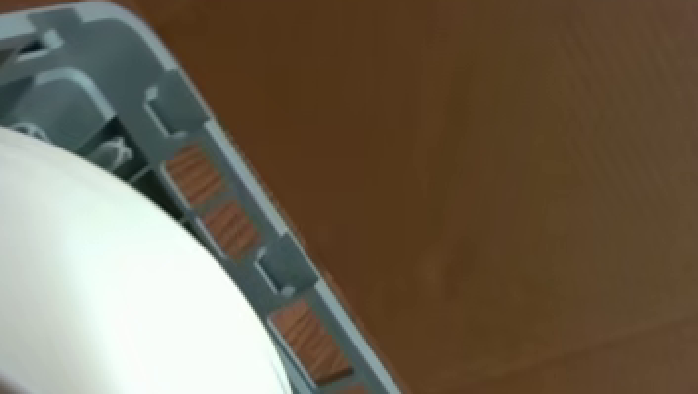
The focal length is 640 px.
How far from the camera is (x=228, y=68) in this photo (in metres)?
0.48

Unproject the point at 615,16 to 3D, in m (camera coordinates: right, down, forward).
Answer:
(0.156, -0.105, 0.396)

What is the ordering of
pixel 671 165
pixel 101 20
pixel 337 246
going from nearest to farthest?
pixel 101 20
pixel 671 165
pixel 337 246

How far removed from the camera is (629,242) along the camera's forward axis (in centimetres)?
44.4

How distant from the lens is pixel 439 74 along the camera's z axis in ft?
1.43

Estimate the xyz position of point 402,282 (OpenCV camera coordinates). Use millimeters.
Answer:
(41, 67, 506)

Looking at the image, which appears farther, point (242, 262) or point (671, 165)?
point (671, 165)

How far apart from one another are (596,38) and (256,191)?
23.4cm

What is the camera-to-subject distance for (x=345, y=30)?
445 millimetres

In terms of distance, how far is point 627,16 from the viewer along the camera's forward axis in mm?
394

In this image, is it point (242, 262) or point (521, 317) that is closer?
point (242, 262)

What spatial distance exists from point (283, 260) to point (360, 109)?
0.18 metres

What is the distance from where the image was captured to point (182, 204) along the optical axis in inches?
12.45

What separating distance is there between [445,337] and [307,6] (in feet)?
0.89

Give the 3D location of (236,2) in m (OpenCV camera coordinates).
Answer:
(-0.081, -0.138, 0.460)

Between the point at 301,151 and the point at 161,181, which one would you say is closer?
the point at 161,181

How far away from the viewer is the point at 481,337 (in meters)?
0.50

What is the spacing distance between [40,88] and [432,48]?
9.77 inches

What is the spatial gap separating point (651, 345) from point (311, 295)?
283mm

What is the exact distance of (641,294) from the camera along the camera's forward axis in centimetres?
45.5

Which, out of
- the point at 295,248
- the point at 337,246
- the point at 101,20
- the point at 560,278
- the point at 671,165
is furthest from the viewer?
the point at 337,246

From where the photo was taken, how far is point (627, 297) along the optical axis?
1.505 ft

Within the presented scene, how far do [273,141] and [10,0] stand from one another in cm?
20.2
